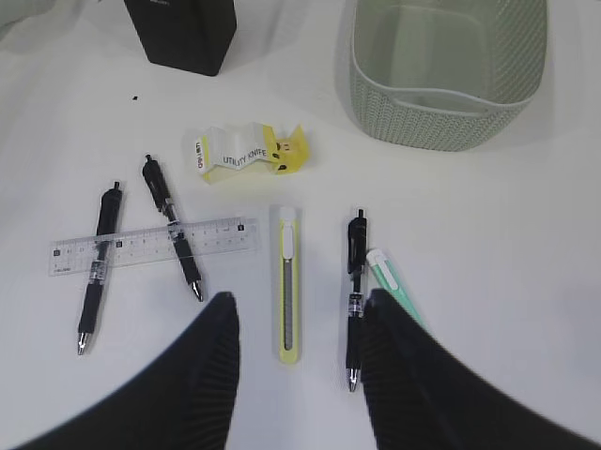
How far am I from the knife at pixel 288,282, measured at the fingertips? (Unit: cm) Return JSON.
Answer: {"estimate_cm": 25.2}
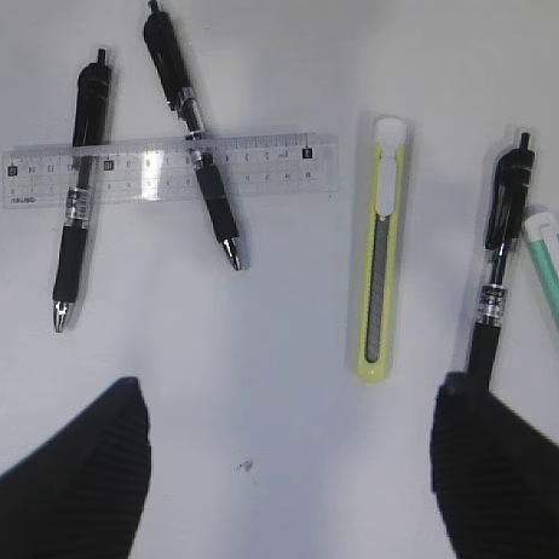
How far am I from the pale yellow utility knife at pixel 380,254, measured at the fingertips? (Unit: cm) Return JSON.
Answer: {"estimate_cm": 17.3}
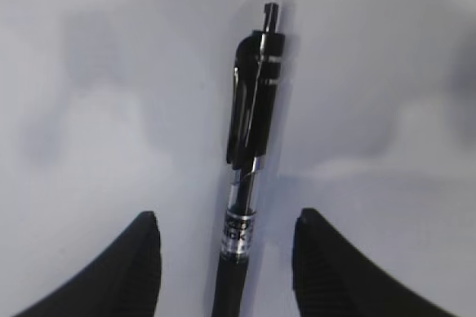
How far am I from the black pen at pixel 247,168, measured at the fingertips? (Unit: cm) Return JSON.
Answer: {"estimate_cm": 2.8}
